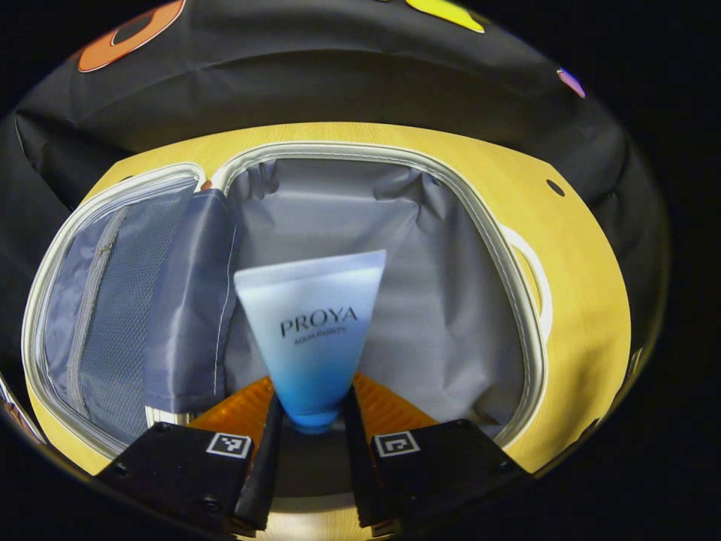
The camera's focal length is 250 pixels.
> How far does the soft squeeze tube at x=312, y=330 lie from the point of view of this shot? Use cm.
7.0
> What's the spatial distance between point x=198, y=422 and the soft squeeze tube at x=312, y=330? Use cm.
6.9
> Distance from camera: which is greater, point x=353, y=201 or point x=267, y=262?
point x=353, y=201
